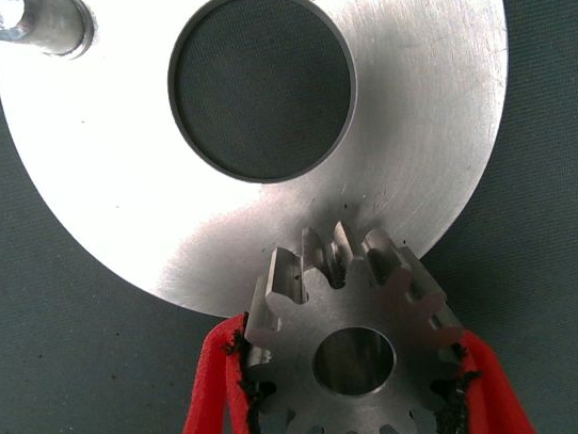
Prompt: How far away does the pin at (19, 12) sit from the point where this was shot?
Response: 82 mm

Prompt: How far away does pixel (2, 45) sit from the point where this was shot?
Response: 106 mm

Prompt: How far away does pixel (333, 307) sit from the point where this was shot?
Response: 74 mm

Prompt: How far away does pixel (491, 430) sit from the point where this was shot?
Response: 67 mm

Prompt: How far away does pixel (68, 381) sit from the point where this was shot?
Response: 138 mm

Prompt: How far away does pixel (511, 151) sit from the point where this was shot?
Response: 127 mm

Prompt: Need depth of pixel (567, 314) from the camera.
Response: 144 mm

